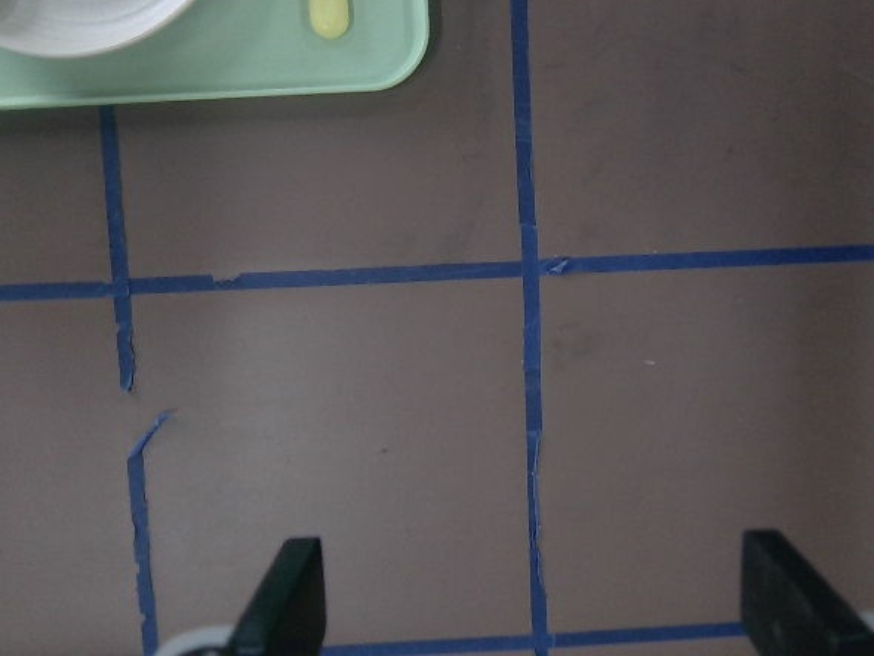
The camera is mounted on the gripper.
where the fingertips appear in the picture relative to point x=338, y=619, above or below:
above
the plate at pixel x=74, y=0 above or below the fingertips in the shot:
above
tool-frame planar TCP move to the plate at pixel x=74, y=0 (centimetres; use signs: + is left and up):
+24.4, +20.5
